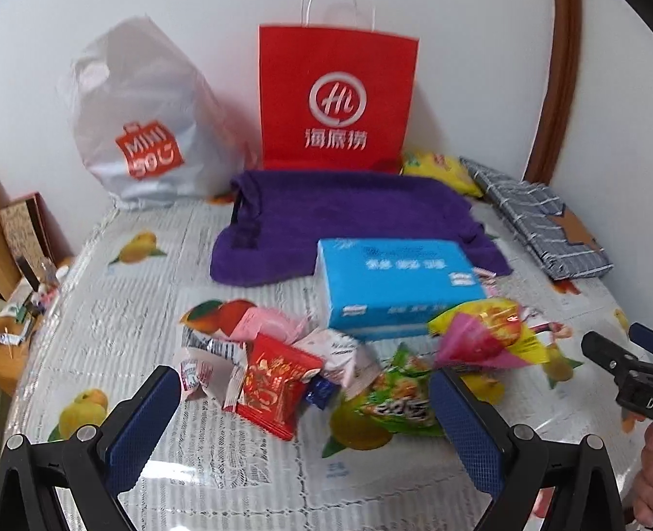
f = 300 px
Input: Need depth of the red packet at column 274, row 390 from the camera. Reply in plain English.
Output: The red packet at column 274, row 390 sits about 0.195 m away.
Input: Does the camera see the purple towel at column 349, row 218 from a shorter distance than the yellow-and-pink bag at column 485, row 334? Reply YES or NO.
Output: NO.
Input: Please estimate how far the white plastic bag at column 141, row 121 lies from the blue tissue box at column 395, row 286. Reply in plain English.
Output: About 0.376 m.
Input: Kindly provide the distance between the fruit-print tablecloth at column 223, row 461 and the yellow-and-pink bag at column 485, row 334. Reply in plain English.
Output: Somewhere around 0.220 m.
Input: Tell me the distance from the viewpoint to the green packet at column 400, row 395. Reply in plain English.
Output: It's 0.192 m away.
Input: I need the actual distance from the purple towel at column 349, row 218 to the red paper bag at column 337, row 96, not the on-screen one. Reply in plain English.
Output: 0.185 m
